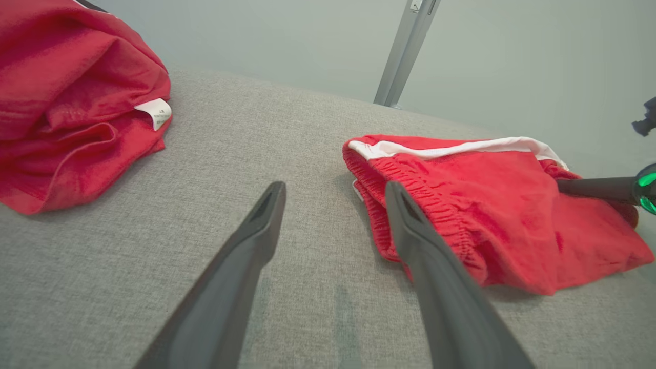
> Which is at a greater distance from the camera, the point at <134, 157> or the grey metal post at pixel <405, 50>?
the grey metal post at pixel <405, 50>
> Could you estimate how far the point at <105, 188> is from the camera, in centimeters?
15.8 centimeters
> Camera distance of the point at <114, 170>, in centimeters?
16.2 centimeters
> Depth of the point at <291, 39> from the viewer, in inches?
23.1 inches
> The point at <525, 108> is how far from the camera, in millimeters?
680 millimeters
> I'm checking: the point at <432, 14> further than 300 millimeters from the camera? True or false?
true
